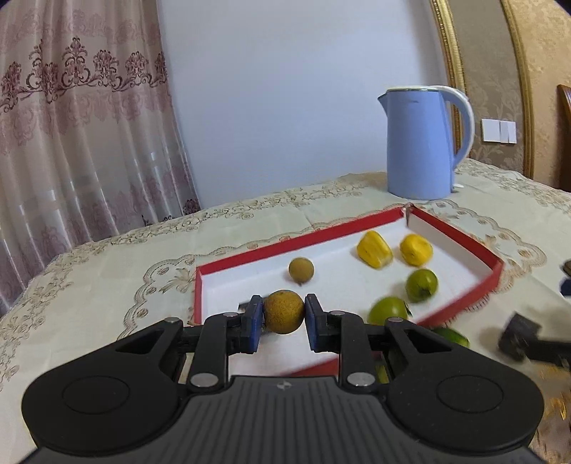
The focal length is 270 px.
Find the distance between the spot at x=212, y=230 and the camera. Approx. 19.7 inches
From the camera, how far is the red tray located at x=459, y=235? Approx. 11.1 inches
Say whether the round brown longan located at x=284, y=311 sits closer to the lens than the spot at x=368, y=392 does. No
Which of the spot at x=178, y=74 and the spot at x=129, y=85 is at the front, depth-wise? The spot at x=129, y=85
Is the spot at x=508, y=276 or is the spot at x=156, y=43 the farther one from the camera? The spot at x=156, y=43
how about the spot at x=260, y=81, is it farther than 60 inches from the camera No
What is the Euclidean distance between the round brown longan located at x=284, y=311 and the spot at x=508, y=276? Approx. 11.3 inches
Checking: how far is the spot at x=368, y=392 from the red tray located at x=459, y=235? Approx. 11.9 inches
